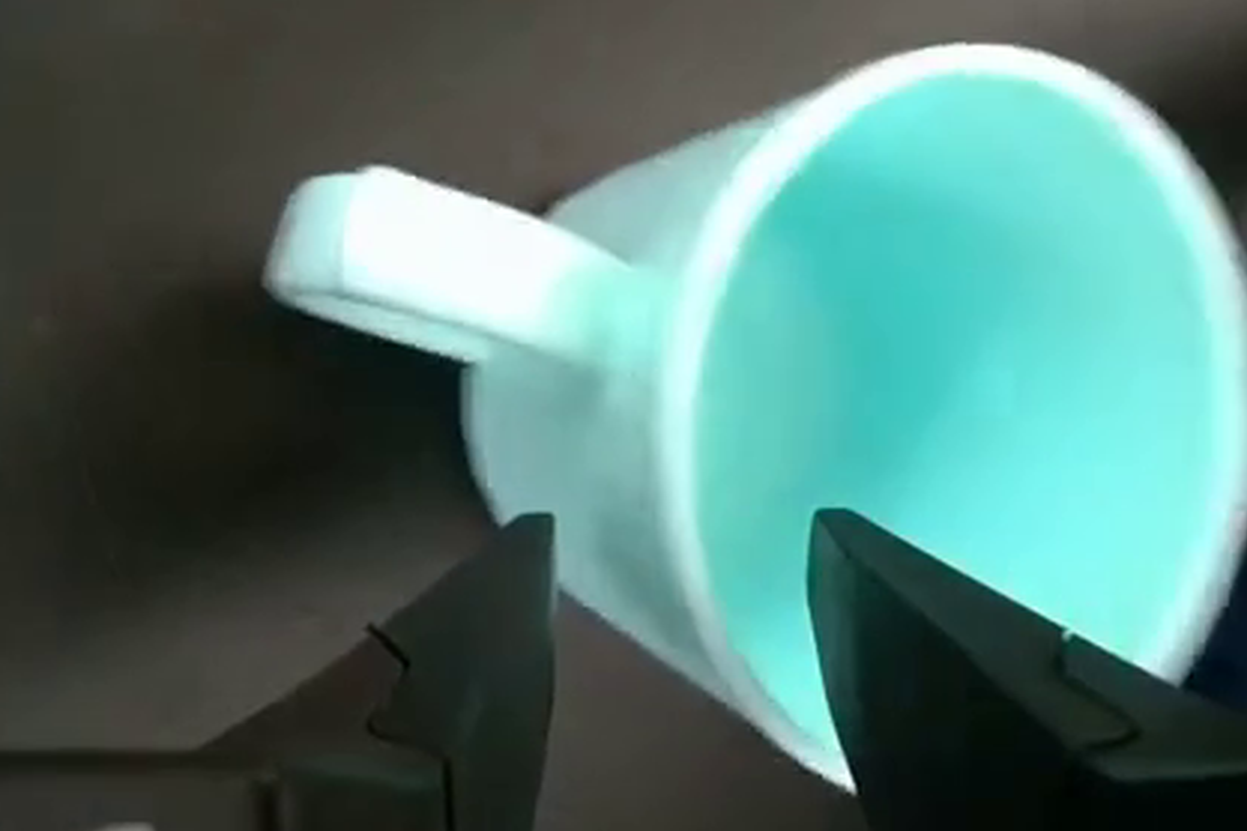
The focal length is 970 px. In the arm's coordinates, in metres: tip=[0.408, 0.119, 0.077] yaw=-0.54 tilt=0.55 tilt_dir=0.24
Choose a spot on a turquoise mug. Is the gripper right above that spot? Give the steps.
Turquoise mug: pixel (886, 309)
Spot straight below the gripper: (681, 545)
Offset right in the image ≈ 0.063 m
Offset up in the image ≈ 0.032 m
Image right, in the arm's axes = (cos(yaw), sin(yaw)) = (cos(-0.54), sin(-0.54)) = (0.858, -0.514)
Image up, in the arm's axes = (-sin(yaw), cos(yaw)) = (0.514, 0.858)
Move = offset right · image right + offset up · image up = 0.063 · (0.858, -0.514) + 0.032 · (0.514, 0.858) = (0.071, -0.005) m
Target = tip + move = (0.408, 0.119) + (0.071, -0.005) = (0.479, 0.114) m
Distance to move = √(0.071² + (-0.005)²) = 0.071 m
Lined up (within 0.02 m)? 0.071 ≥ 0.02, so no
